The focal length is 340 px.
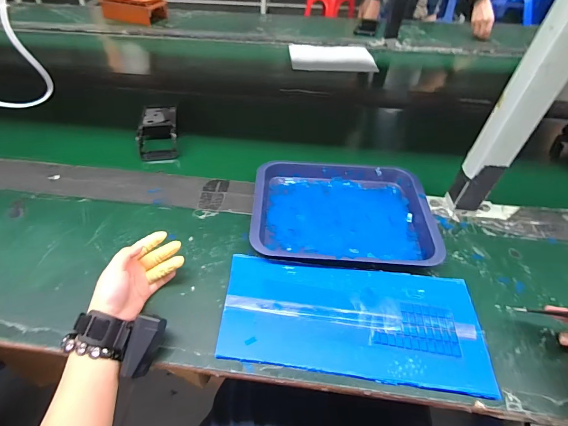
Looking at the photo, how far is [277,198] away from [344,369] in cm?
30.0

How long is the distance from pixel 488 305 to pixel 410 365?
0.160m

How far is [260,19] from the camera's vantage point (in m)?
1.416

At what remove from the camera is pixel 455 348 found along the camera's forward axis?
1.424 feet

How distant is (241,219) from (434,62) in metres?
1.539

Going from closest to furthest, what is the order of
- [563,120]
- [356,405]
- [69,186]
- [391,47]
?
[356,405] < [69,186] < [563,120] < [391,47]

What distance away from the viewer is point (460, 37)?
1403mm

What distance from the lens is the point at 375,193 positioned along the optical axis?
2.058ft

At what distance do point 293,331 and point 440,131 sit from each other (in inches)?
31.94

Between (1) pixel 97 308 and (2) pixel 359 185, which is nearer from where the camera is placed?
(1) pixel 97 308

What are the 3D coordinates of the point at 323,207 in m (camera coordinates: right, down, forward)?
(0.066, -0.010, 0.588)

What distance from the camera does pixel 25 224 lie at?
0.533m

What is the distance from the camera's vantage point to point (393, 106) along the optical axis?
1427 mm

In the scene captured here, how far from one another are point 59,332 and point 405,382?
440 mm

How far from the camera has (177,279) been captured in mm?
480

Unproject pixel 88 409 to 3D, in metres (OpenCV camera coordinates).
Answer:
(-0.205, 0.206, 0.335)

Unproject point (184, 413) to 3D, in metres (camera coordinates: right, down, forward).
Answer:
(-0.330, 0.664, 1.083)

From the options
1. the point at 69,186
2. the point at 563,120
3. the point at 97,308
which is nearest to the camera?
the point at 97,308

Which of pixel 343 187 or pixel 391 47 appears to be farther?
pixel 391 47

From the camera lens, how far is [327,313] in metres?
0.448

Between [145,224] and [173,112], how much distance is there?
0.350m

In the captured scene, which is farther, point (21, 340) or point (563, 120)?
point (563, 120)

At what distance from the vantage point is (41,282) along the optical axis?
0.457 meters
